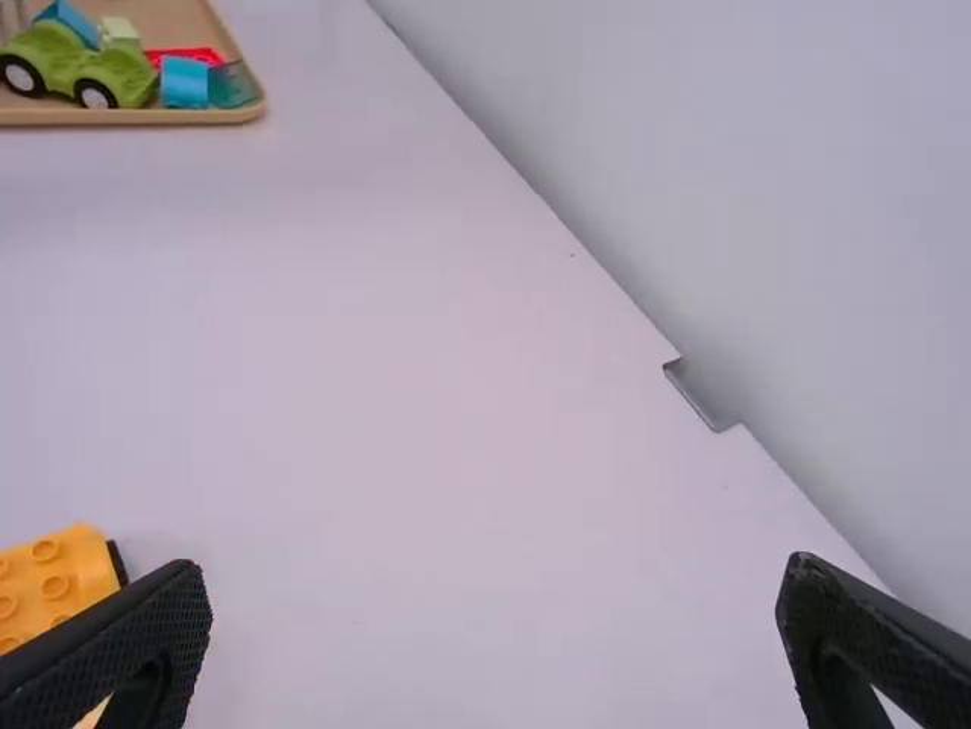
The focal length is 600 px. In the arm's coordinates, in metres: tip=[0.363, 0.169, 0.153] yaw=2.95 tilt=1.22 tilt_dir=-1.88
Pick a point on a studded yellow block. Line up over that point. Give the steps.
Studded yellow block: at (55, 576)
Going straight down, the gripper lands: below the picture
Gap right in the picture ≈ -0.120 m
Gap up in the picture ≈ 0.055 m
Picture right, in the arm's axes = (cos(yaw), sin(yaw)) = (cos(2.95), sin(2.95)) = (-0.982, 0.190)
Picture up, in the arm's axes = (-sin(yaw), cos(yaw)) = (-0.190, -0.982)
Move = gap right * picture right + gap up * picture up = -0.120 * (-0.982, 0.190) + 0.055 * (-0.190, -0.982) = (0.107, -0.077) m
Target = tip + move = (0.363, 0.169) + (0.107, -0.077) = (0.470, 0.092) m
Length of the move = sqrt(0.107^2 + (-0.077)^2) = 0.132 m
Lined up before moving (within 0.02 m)? 0.132 >= 0.02, so no
